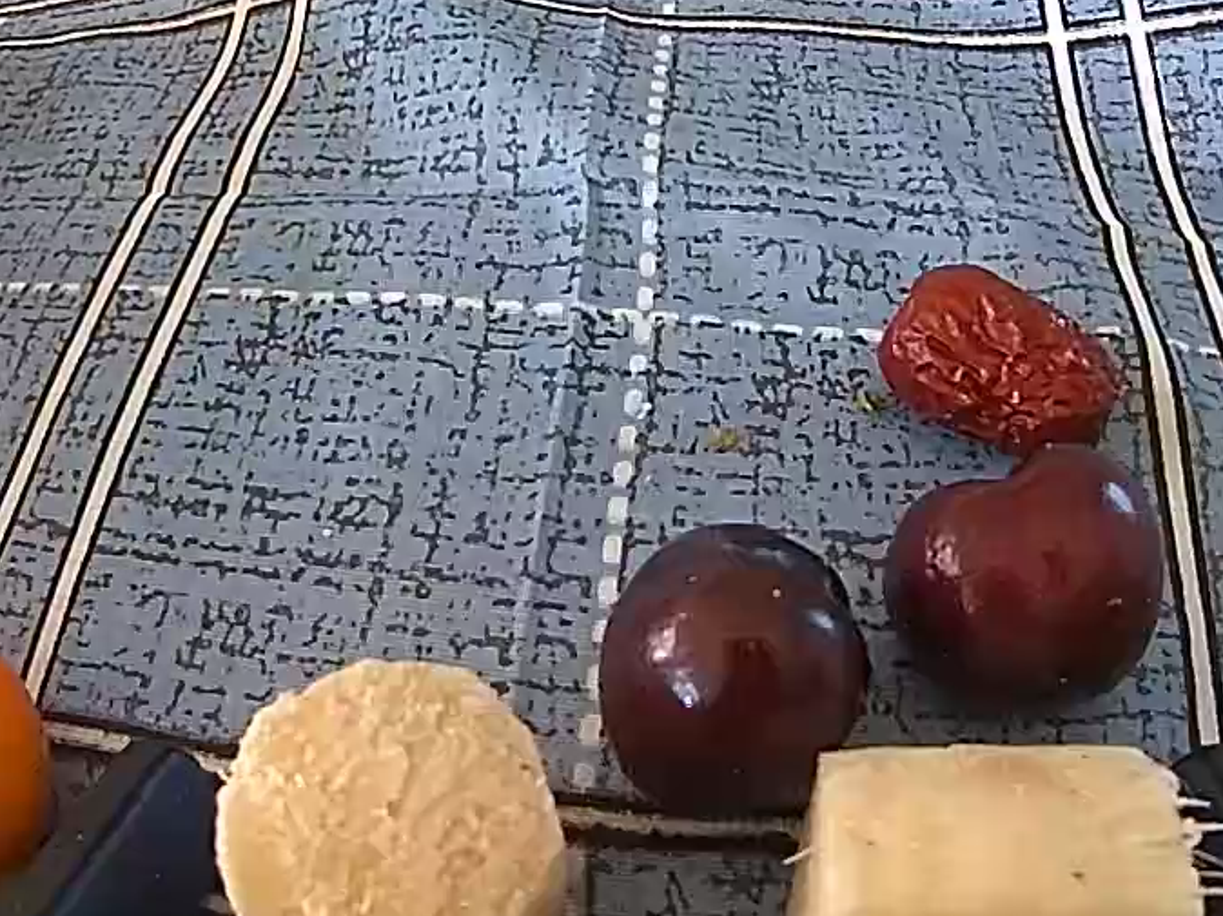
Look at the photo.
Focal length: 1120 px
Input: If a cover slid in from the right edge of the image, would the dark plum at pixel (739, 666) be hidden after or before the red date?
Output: After.
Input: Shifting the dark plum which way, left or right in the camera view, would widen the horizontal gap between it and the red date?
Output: Left.
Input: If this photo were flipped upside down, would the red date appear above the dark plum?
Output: No.
